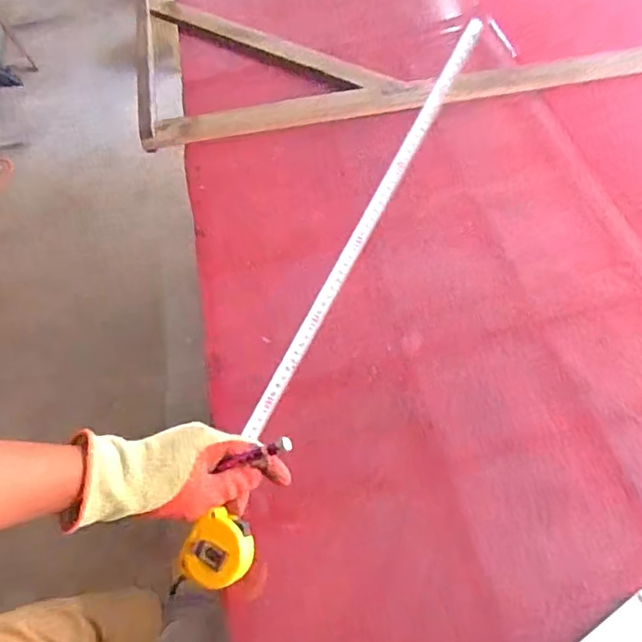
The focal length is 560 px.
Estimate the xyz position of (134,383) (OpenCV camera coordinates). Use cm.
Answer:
(-62.5, 20.9, 185.6)

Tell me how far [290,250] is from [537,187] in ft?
1.385

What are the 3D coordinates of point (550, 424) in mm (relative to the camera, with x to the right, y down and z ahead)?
(283, 127, 685)

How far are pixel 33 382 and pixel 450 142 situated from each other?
149.4 centimetres

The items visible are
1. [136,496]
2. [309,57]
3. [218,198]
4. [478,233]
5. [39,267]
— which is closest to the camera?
[136,496]

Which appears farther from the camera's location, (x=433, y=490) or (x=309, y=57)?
(x=309, y=57)

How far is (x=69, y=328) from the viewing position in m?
1.903

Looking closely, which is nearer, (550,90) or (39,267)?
(550,90)

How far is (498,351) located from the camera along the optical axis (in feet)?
2.438

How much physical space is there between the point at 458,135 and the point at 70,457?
2.679 feet

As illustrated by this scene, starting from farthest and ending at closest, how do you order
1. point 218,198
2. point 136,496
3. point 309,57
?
point 309,57, point 218,198, point 136,496

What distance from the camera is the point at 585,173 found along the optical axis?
0.932 meters

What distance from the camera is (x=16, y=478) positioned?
45.7 cm

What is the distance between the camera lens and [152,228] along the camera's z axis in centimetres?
210.9

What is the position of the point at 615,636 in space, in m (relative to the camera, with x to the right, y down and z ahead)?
(0.290, 0.311, 0.546)

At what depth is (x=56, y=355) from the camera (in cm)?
184.2

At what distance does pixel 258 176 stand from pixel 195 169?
11.2cm

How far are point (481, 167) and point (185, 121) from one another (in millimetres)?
526

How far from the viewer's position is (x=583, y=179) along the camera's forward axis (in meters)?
0.925

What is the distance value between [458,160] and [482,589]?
0.678m

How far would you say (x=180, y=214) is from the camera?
211.1cm

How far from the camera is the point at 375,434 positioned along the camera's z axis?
2.252 feet

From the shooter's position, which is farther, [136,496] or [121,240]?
[121,240]
